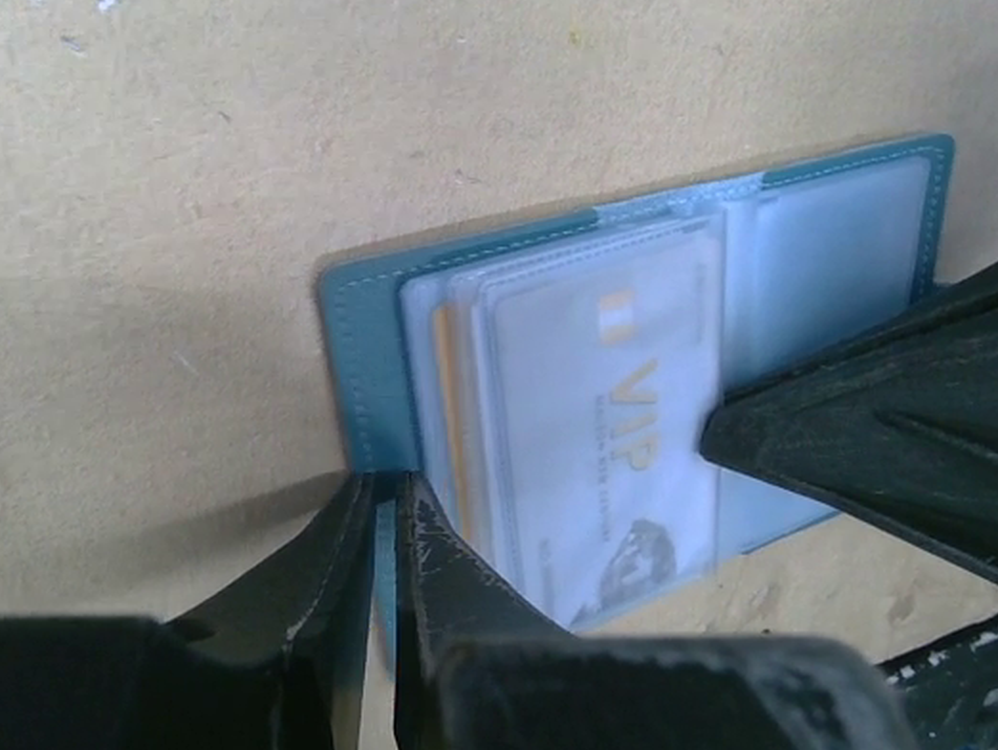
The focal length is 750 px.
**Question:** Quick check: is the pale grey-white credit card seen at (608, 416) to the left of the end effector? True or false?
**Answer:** False

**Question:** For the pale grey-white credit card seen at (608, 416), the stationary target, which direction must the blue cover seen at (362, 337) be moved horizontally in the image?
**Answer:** right

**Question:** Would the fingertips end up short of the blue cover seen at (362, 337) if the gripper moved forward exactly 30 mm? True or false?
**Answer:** False

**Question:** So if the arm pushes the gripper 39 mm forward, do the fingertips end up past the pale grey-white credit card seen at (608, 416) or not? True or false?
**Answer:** True

